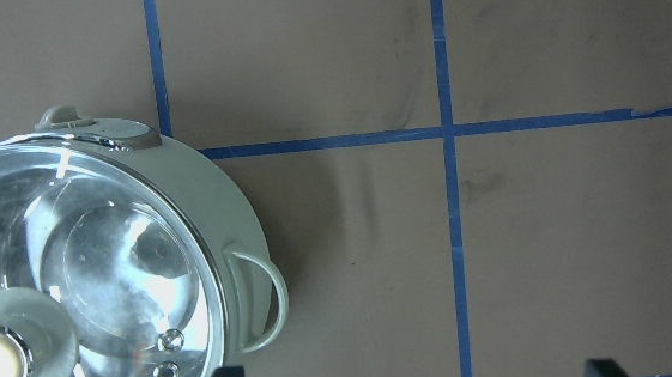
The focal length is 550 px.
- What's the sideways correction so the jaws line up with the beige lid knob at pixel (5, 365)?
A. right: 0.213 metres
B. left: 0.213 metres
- B.
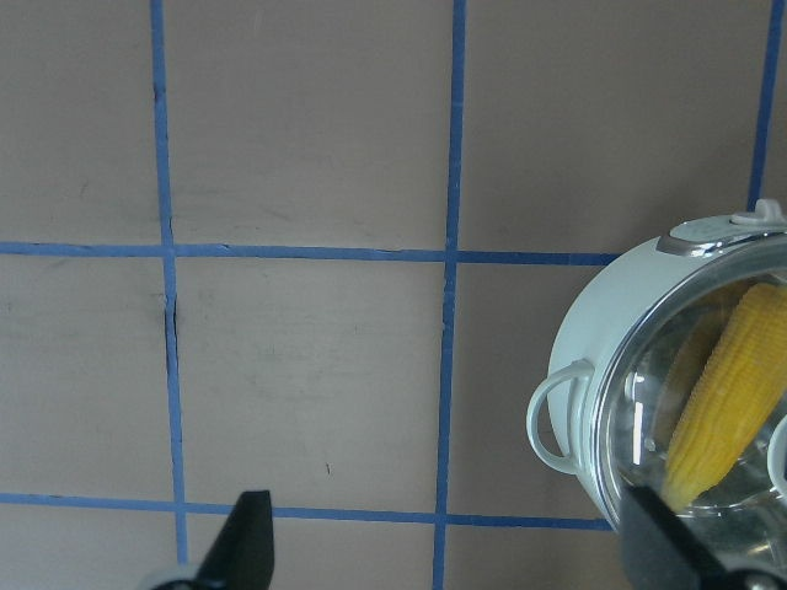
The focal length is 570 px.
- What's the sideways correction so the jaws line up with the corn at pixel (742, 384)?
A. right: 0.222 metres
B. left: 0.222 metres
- A.
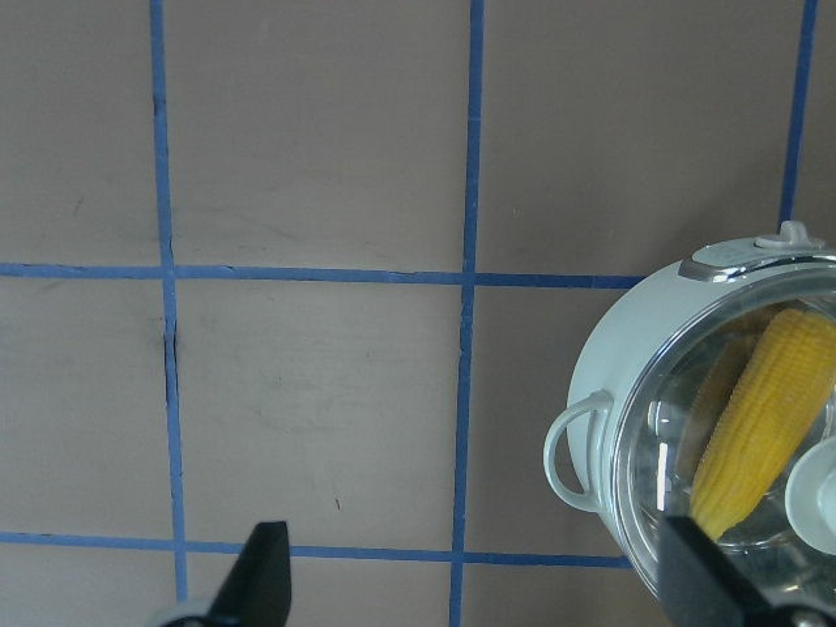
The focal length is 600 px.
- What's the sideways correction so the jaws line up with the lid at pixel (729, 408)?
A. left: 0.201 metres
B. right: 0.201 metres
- B.
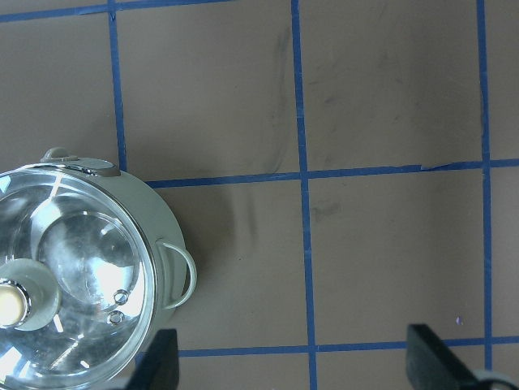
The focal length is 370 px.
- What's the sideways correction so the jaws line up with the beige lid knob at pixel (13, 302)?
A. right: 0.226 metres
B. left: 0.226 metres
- B.
